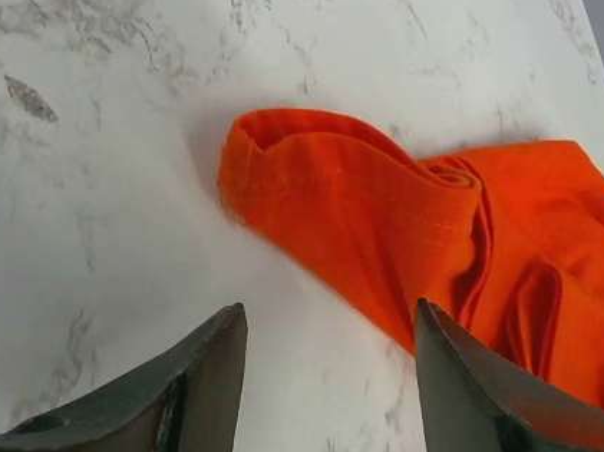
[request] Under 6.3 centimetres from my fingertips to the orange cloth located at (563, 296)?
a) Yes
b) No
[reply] b
